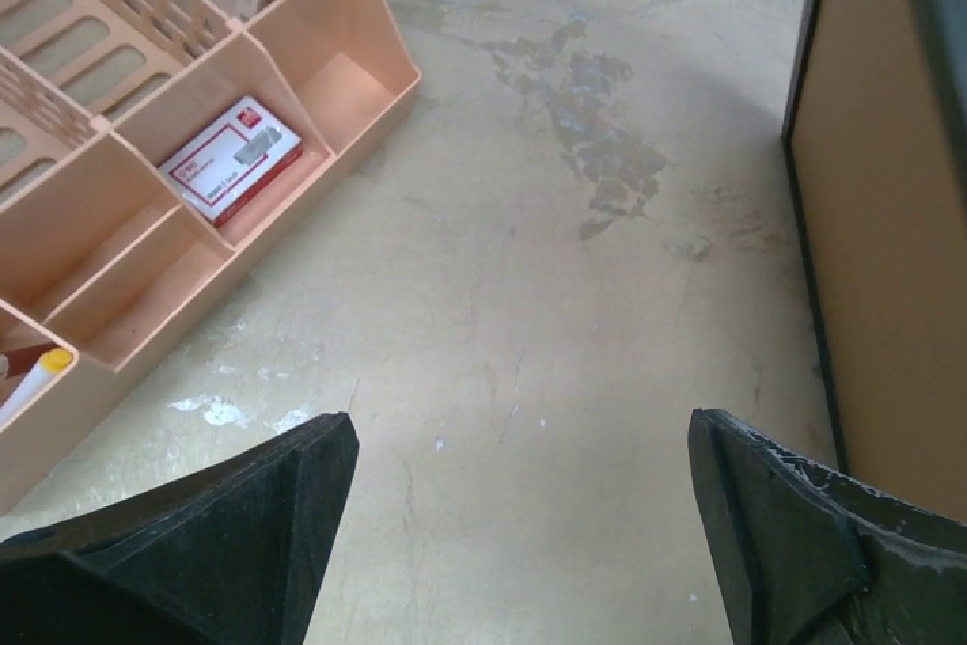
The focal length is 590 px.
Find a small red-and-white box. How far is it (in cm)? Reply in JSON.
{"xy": [246, 145], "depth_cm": 31.9}
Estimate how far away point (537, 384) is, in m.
0.399
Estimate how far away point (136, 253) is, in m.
0.277
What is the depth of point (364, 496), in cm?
34.2
